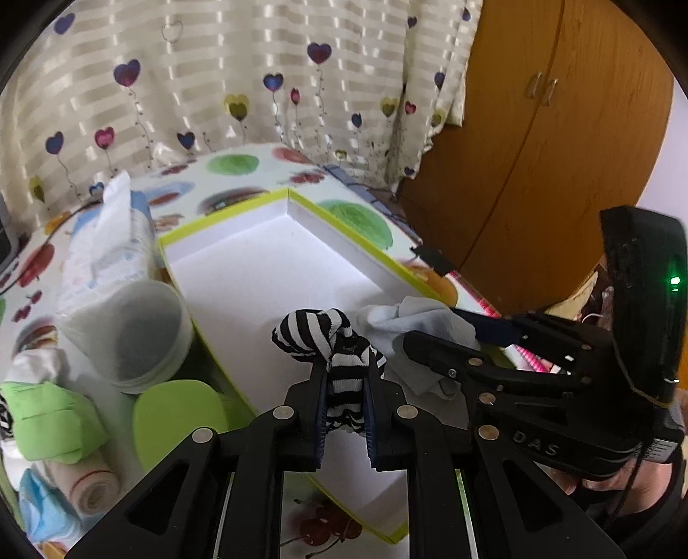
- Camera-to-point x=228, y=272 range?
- ~22.2 cm
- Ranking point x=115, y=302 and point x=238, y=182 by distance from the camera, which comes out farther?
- point x=238, y=182
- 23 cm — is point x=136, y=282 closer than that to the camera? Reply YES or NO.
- YES
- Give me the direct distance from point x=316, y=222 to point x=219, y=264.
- ~10.6 cm
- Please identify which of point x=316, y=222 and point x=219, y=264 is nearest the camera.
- point x=219, y=264
